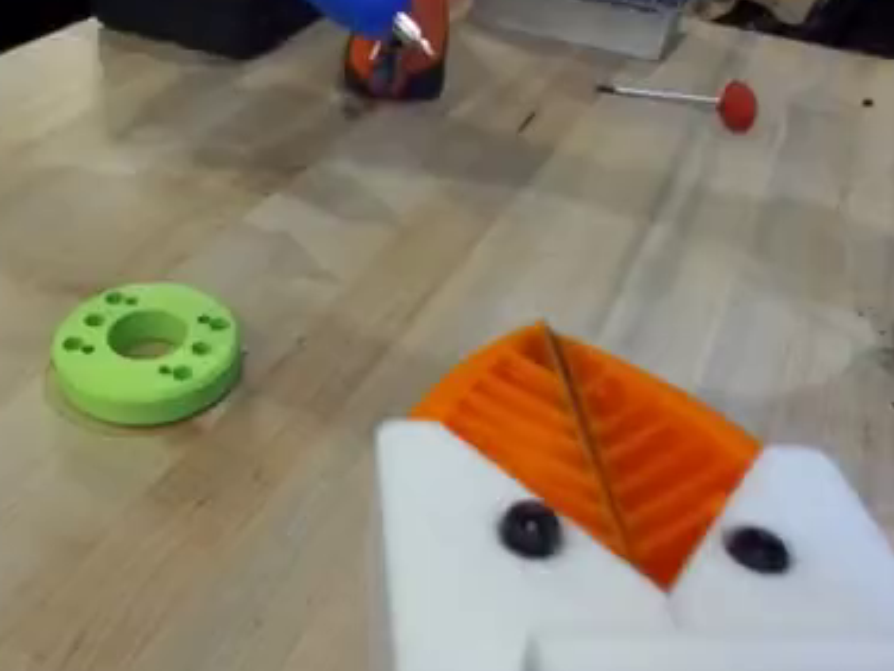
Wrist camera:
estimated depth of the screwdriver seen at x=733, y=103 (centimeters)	68
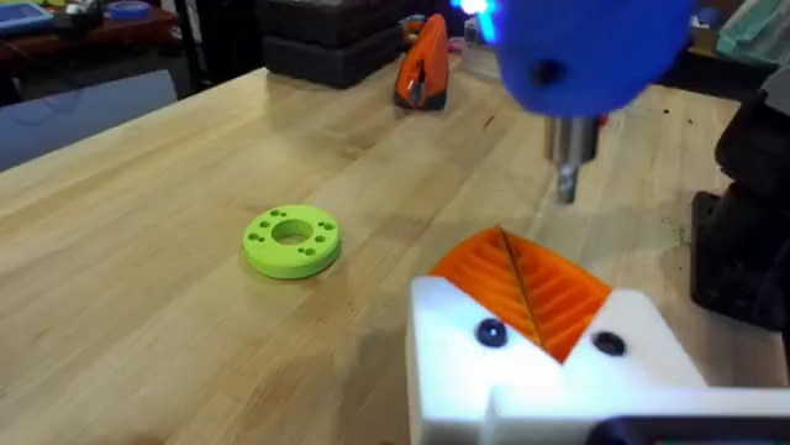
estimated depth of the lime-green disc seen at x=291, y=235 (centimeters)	44
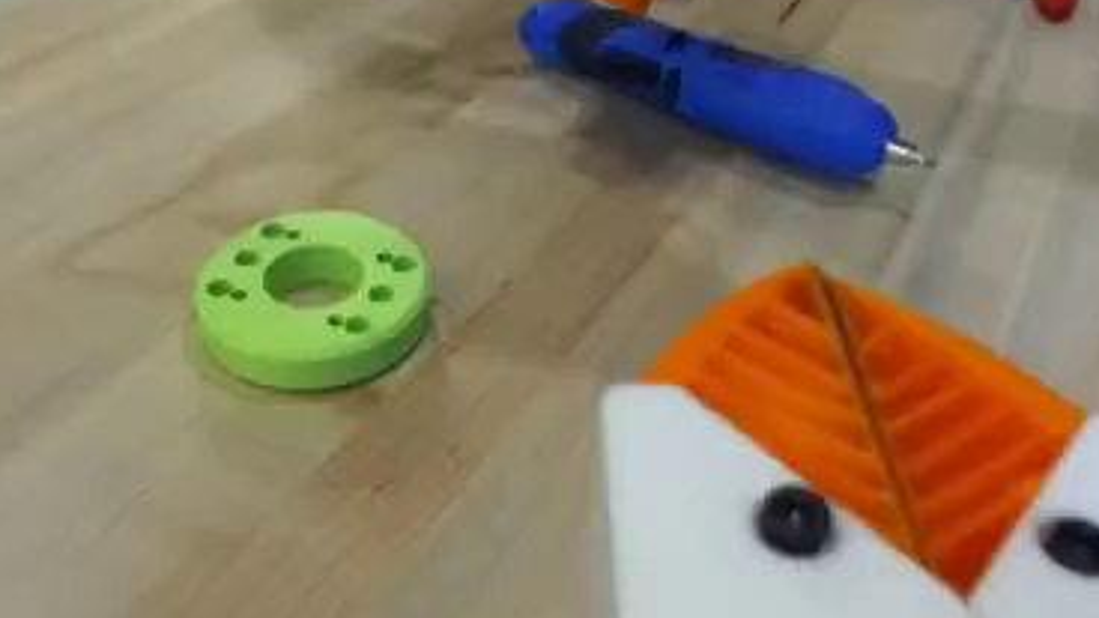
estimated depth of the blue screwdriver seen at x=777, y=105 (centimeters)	51
